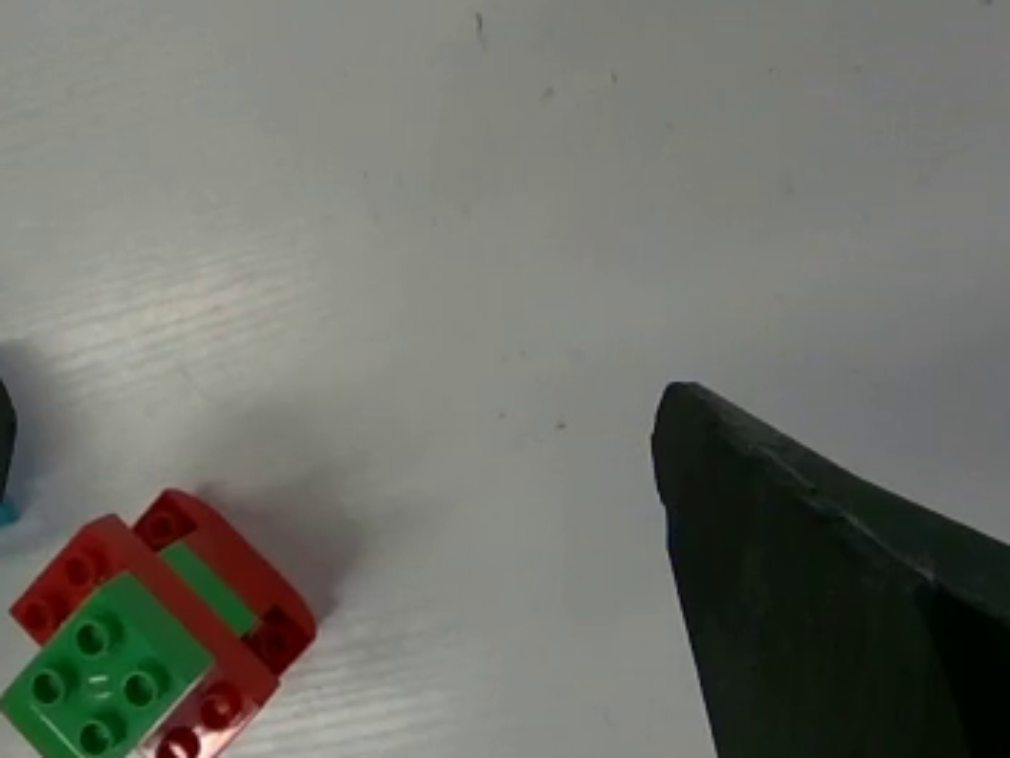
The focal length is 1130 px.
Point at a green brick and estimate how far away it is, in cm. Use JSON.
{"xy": [119, 661], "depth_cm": 26.1}
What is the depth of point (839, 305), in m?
0.324
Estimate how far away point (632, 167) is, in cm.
33.6
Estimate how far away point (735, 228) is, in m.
0.330
